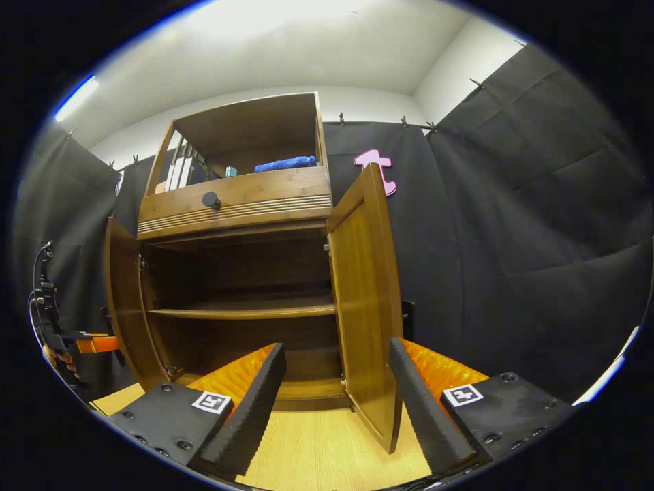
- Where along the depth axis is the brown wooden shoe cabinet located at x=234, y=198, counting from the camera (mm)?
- Around 495 millimetres
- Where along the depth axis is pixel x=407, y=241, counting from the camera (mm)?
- Around 986 millimetres
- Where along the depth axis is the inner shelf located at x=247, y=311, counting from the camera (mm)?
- Around 500 millimetres
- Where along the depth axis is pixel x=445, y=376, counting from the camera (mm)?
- Around 80 millimetres
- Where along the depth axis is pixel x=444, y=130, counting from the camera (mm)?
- Around 1029 millimetres
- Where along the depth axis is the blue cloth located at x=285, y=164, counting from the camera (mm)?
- Around 559 millimetres
